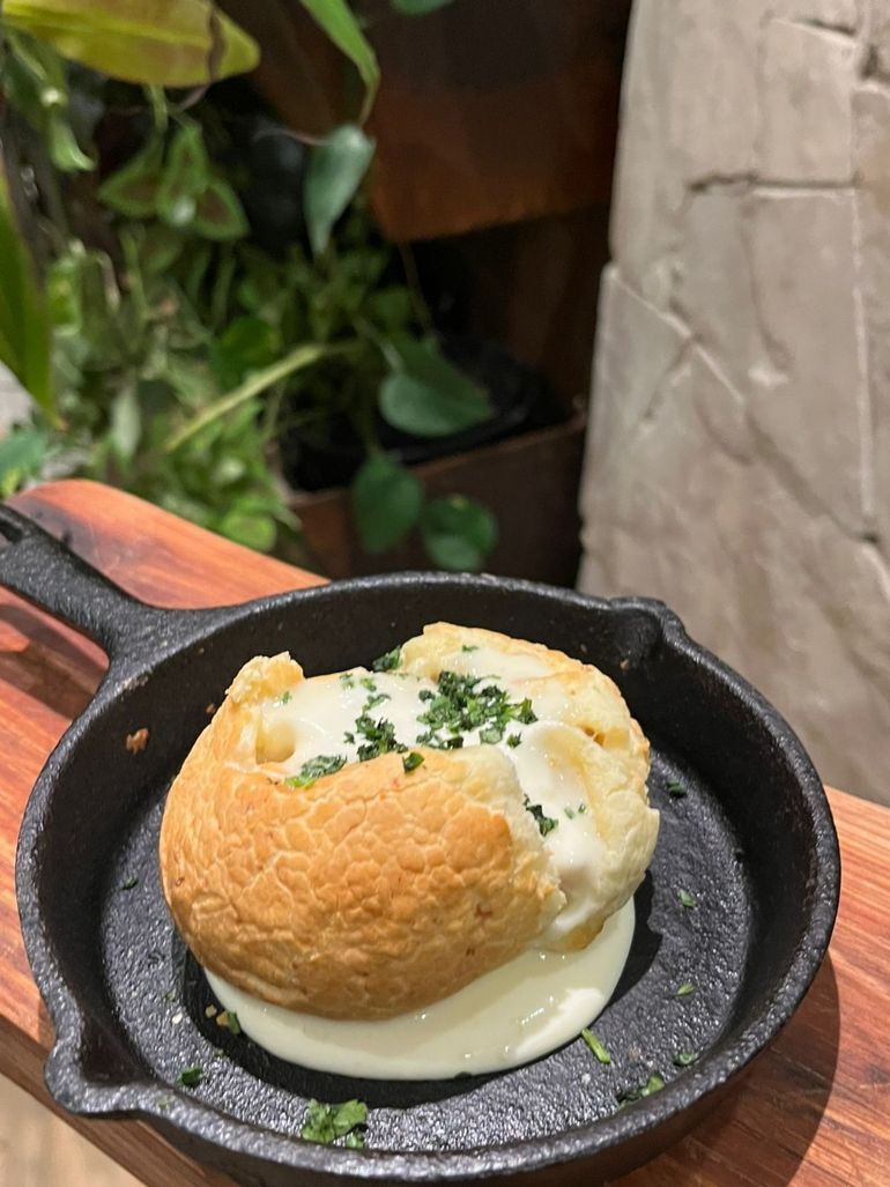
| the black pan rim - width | 13 cm |
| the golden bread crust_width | 9 cm |
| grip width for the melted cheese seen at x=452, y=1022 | 7 cm |
